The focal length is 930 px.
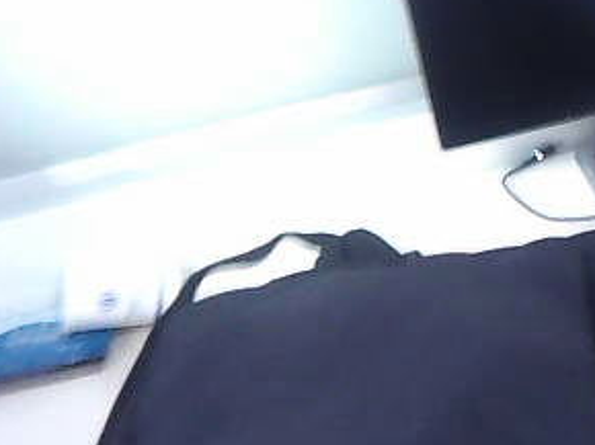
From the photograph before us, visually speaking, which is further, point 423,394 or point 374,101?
point 374,101

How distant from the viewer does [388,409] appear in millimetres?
516

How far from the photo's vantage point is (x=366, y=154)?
2.765ft

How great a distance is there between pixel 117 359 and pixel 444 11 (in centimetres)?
40.1

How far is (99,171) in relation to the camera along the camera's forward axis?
87.1 cm

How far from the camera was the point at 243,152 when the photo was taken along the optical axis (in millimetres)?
843

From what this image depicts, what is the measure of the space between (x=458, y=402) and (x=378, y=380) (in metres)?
0.05

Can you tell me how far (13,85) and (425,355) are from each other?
48.7cm

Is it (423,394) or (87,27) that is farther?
(87,27)

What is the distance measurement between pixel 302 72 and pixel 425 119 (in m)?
0.12

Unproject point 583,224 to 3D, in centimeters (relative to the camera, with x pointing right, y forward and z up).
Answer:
(23.2, 73.5, -0.2)

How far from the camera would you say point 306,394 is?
543mm

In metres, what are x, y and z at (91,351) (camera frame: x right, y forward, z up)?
(-0.171, 0.825, -0.108)

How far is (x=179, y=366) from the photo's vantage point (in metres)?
0.60

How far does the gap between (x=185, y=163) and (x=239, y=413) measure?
1.154 feet

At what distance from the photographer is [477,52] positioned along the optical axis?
0.71 metres

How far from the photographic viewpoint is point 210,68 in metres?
0.84

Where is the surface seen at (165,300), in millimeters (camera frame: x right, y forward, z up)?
(-111, 824, -66)

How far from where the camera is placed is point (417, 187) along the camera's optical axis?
84.1 cm

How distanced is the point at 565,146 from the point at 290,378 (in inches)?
15.80

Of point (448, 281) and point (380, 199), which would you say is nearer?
point (448, 281)
